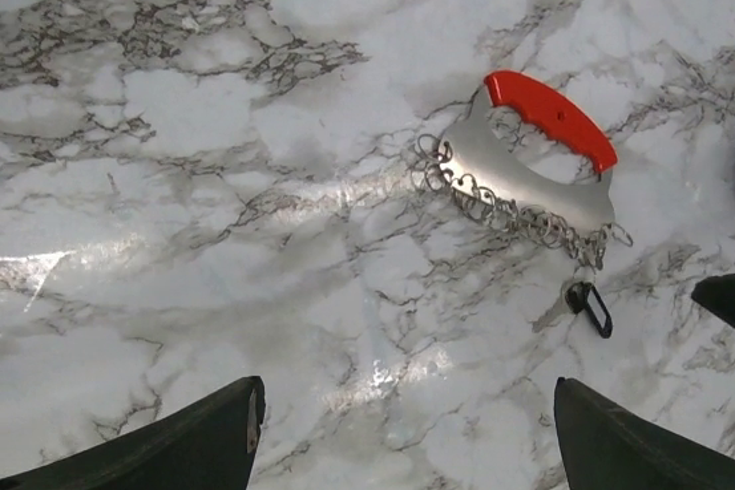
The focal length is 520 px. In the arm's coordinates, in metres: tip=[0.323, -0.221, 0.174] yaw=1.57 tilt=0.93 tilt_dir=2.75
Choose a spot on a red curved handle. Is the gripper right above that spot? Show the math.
Red curved handle: pixel (533, 98)
Where the gripper would land: (290, 347)
Error right in the picture ≈ 0.156 m
Error up in the picture ≈ 0.157 m
Picture right, in the arm's axes = (cos(yaw), sin(yaw)) = (cos(1.57), sin(1.57)) = (0.001, 1.000)
Picture up, in the arm's axes = (-sin(yaw), cos(yaw)) = (-1.000, 0.001)
Move = error right · picture right + error up · picture up = 0.156 · (0.001, 1.000) + 0.157 · (-1.000, 0.001) = (-0.157, 0.156) m
Goal = tip + move = (0.323, -0.221) + (-0.157, 0.156) = (0.166, -0.065) m
Distance to move = √((-0.157)² + 0.156²) = 0.221 m
Lined up (within 0.02 m)? 0.221 ≥ 0.02, so no
